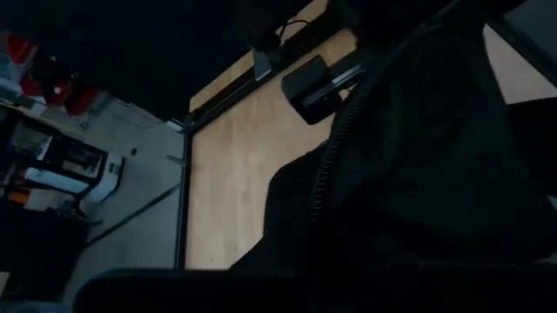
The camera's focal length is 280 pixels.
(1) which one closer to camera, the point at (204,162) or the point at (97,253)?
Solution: The point at (204,162).
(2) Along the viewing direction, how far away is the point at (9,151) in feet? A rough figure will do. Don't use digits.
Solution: Nine feet.
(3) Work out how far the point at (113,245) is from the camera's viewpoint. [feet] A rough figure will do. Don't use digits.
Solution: Nine feet.
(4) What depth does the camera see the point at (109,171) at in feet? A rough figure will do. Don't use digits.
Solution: Eleven feet.
